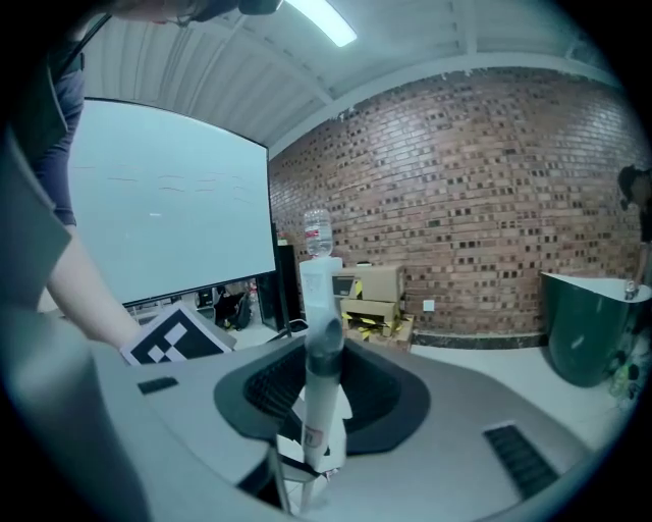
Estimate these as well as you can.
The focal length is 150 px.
Operator: i need the depth for the spot at pixel (363, 170)
I need it in cm.
Robot: 130.6 centimetres
Operator: i need the depth for the spot at pixel (388, 224)
I need it in cm.
Robot: 124.1 centimetres
Operator: i need the depth for the grey sleeve at (324, 364)
I need it in cm.
Robot: 8.6 centimetres
Operator: i need the depth for the spot at pixel (231, 223)
I need it in cm.
Robot: 72.0 centimetres
Operator: i need the depth for the spot at pixel (216, 259)
I need it in cm.
Robot: 64.0 centimetres
Operator: i need the depth for the spot at pixel (377, 139)
I need it in cm.
Robot: 117.0 centimetres
Operator: which is nearer, the spot at pixel (438, 205) or the spot at pixel (228, 212)
Robot: the spot at pixel (228, 212)
Operator: What's the as-the-crow-flies distance from the grey sleeve at (324, 364) to the spot at pixel (228, 212) in cm?
Robot: 85.2 centimetres
